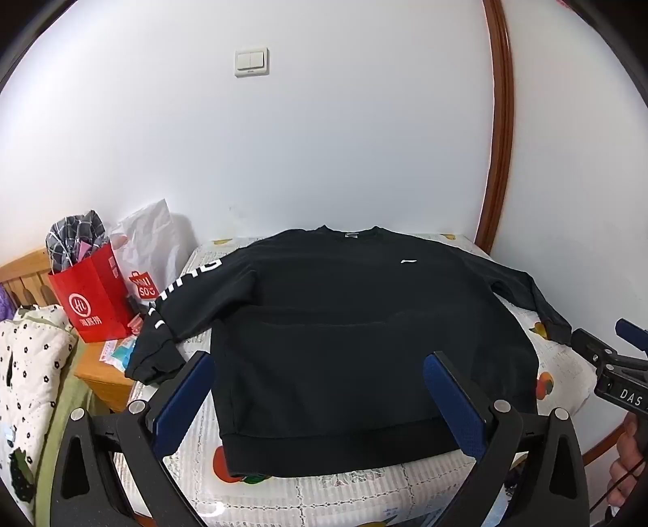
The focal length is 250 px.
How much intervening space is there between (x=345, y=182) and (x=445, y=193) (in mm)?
342

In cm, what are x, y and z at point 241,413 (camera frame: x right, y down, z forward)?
(-9.6, 16.0, 25.6)

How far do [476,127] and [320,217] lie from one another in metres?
0.622

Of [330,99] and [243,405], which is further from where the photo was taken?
[330,99]

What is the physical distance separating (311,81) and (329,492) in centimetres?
80.7

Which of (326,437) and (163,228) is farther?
(163,228)

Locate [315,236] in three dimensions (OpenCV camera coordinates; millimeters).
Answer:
(-16, -115, 649)

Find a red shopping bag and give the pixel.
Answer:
[95,296]

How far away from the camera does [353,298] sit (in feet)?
1.496

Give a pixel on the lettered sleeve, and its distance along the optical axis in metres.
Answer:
(178, 308), 0.394 metres

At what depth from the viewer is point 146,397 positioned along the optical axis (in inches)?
10.67

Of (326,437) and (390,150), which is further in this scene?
(390,150)

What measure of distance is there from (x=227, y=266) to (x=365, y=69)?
0.622m

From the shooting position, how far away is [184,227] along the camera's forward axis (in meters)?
0.658

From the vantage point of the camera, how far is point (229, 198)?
0.642m

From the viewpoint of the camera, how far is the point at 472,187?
2.299 ft

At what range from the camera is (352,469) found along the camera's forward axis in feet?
0.702

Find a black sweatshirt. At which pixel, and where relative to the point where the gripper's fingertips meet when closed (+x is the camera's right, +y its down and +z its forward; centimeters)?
(344,333), offset (3.5, 4.7, 24.1)

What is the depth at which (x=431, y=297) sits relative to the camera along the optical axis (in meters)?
0.456

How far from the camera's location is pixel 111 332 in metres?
0.537
